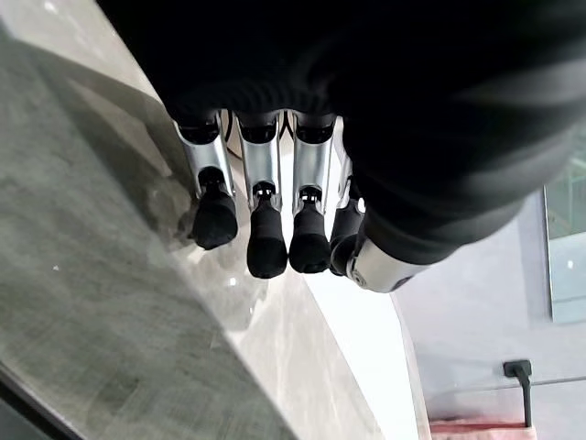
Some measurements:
Prompt: closer one? the spot at pixel (531, 63) / the spot at pixel (7, 248)
Tell me briefly.
Response: That would be the spot at pixel (531, 63).

Prompt: Need depth of the spot at pixel (37, 106) from the camera. Tell me briefly.
Response: Around 8.8 cm.

Prompt: Depth-wise, the spot at pixel (224, 198) or the spot at pixel (265, 313): which comes first? Tell me briefly.
Response: The spot at pixel (224, 198) is closer to the camera.

Prompt: Tell me the distance from the viewpoint to the spot at pixel (147, 401). Tell me briefly.
Response: It's about 12.3 cm away.

Prompt: From this vantage point, how far off is the spot at pixel (184, 200)? Tell me briefly.
Response: The spot at pixel (184, 200) sits about 12.4 cm away.

Prompt: Determine the distance from the spot at pixel (531, 63) to the spot at pixel (224, 198). Tell me briefly.
Response: Close to 11.1 cm.

